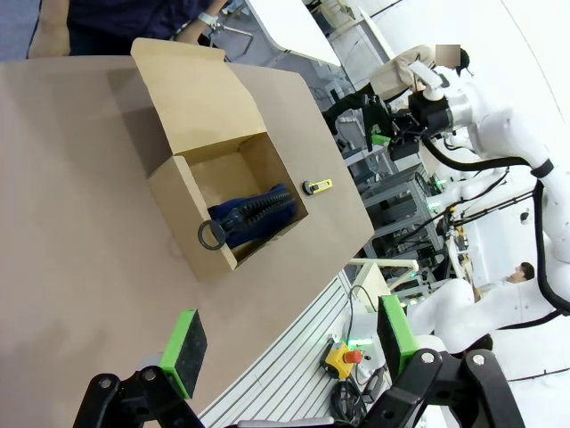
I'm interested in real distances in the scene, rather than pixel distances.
The vector from the spot at pixel column 481, row 104 to the spot at pixel column 479, row 248 has a length of 216.9 centimeters.
From the lens, the spot at pixel column 436, row 224 is about 237.6 centimeters away.
The distance between the camera and the spot at pixel column 72, row 358 comes out to 30.3 centimeters.
The spot at pixel column 481, row 104 lies at roughly 53.8 centimeters from the camera.
The spot at pixel column 484, row 407 and the spot at pixel column 38, row 78 are 58.1 centimeters apart.
The camera sees the spot at pixel column 68, row 221 at a depth of 35.4 centimeters.
